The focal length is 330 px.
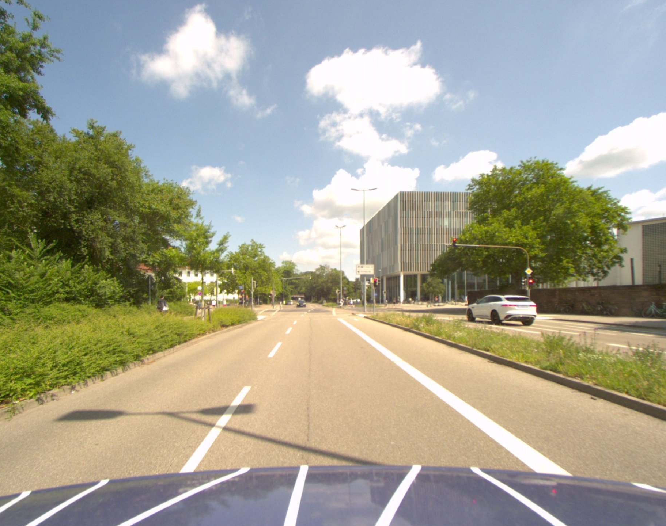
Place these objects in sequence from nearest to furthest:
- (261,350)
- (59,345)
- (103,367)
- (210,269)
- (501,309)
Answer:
(59,345)
(103,367)
(261,350)
(210,269)
(501,309)

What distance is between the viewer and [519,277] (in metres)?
40.4

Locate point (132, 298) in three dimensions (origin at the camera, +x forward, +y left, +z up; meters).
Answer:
(21.63, 13.91, -2.43)

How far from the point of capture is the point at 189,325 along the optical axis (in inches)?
458

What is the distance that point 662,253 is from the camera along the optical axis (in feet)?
178

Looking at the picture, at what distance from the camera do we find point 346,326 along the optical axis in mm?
18181

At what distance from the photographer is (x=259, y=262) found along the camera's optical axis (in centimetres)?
6054

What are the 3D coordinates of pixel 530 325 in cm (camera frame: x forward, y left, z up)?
(1848, -1040, -339)

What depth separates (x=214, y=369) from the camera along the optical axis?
297 inches

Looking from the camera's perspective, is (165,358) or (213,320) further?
(213,320)

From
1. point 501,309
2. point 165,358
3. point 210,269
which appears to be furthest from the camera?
point 501,309

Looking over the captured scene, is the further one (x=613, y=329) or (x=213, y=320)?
(x=613, y=329)

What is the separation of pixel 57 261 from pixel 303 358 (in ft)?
48.1

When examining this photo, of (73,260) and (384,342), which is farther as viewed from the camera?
(73,260)

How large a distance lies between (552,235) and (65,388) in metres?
45.7

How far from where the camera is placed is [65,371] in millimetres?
5358

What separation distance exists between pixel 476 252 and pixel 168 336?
31.1m

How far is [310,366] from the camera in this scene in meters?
7.88

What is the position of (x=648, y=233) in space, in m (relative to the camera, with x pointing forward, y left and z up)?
(55.64, -47.28, 4.00)

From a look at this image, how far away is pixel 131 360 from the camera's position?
7.19m

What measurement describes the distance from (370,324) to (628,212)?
96.8ft

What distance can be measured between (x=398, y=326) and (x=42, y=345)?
13575 mm

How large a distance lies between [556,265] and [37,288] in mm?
46674
